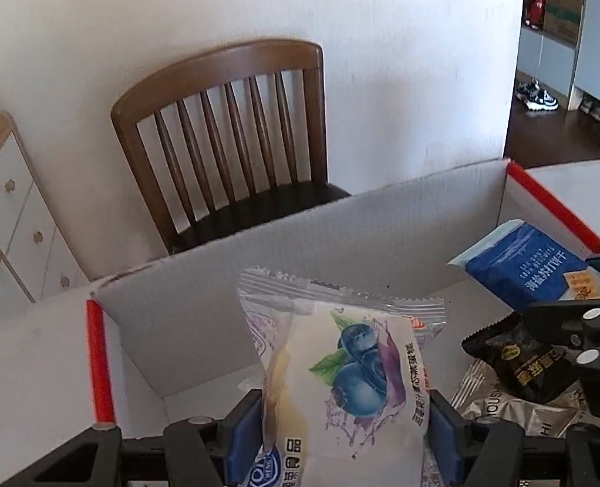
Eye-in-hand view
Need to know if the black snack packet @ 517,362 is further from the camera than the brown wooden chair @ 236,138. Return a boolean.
False

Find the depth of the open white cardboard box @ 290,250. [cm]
25 cm.

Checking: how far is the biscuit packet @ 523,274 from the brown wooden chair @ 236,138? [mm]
853 mm.

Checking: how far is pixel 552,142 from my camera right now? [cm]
195 cm.

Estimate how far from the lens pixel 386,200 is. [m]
0.25 m.

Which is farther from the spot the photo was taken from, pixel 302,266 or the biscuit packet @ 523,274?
Pixel 302,266.

